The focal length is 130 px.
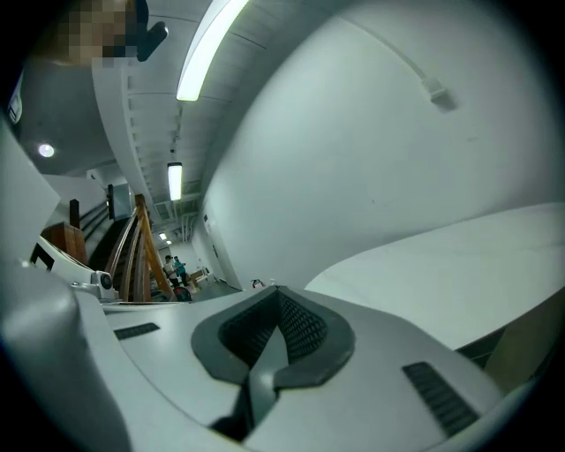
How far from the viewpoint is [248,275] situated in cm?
200.7

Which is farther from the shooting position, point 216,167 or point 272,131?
point 216,167

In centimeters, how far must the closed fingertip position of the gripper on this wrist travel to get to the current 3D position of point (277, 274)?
138.7

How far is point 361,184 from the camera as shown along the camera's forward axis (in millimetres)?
617

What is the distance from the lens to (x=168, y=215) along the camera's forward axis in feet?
10.435

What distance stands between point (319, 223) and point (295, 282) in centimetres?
67.6

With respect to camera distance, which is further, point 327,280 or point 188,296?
point 188,296

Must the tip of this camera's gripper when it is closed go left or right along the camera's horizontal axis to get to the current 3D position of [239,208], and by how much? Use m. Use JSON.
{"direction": "left", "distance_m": 0.524}

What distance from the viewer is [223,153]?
5.189 ft

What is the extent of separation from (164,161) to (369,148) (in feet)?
8.435

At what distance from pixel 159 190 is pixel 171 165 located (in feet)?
4.127

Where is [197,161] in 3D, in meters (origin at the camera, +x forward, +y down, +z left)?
(2.051, -1.109, 1.536)

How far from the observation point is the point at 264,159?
1076 mm

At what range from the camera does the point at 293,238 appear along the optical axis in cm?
108.1

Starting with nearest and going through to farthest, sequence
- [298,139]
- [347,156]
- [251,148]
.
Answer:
[347,156], [298,139], [251,148]

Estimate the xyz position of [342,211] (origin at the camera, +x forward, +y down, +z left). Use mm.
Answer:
(733, -69, -346)

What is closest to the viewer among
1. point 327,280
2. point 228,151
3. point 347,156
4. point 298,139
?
point 327,280

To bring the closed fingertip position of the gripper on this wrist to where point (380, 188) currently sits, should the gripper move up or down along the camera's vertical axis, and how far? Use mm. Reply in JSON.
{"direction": "up", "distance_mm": 223}

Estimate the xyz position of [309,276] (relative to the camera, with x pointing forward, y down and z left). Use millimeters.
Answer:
(1057, 447, -226)

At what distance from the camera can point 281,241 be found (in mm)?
1204

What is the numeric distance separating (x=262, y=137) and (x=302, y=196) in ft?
2.094

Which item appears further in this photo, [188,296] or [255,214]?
[188,296]

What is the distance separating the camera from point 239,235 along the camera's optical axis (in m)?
1.813

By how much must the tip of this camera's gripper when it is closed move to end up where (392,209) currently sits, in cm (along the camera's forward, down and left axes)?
(43.0, -11.9, -53.9)

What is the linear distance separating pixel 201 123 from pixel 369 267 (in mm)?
2206

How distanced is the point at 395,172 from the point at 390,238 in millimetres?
325

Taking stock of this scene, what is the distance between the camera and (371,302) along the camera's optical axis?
0.286 m
